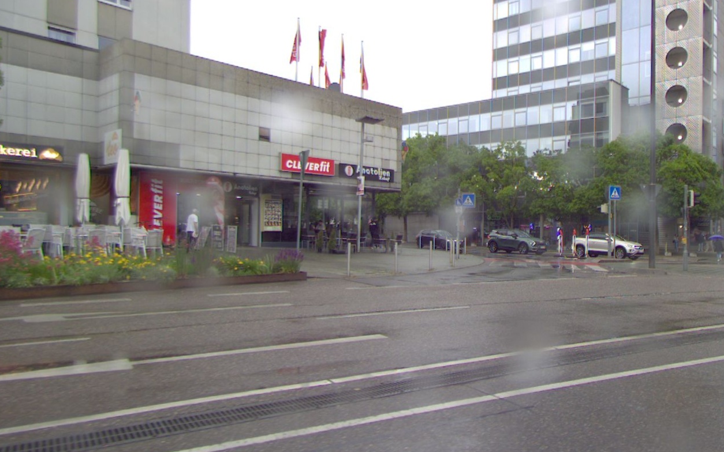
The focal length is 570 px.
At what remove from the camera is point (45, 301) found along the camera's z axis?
994 centimetres

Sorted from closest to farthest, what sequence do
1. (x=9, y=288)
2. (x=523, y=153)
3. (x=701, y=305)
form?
(x=701, y=305) < (x=9, y=288) < (x=523, y=153)

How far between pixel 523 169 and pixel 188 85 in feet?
137

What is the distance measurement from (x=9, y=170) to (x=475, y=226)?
2058 inches

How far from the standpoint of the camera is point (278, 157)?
89.0 ft

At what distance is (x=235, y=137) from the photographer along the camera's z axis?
25.8m

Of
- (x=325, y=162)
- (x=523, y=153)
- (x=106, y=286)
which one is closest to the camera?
(x=106, y=286)

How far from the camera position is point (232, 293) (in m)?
11.1

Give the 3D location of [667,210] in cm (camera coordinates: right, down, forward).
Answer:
(2448, -125, 4305)

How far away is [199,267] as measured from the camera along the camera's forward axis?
12899mm

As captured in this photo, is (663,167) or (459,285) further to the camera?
(663,167)

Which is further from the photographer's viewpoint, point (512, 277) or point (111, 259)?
point (512, 277)

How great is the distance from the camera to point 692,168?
42896 mm

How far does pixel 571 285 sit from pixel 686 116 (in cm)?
4594

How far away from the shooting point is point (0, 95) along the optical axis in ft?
73.1

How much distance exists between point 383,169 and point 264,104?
26.2 feet

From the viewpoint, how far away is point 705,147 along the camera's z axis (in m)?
50.7

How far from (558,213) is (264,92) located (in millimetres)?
36552

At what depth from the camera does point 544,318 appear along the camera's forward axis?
8586mm

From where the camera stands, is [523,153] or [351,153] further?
[523,153]

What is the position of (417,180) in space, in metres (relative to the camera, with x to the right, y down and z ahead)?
(6.06, -4.68, 60.84)

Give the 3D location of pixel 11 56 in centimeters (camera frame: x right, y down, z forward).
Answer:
(-1261, -596, 2250)

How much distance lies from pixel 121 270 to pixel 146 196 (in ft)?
41.3
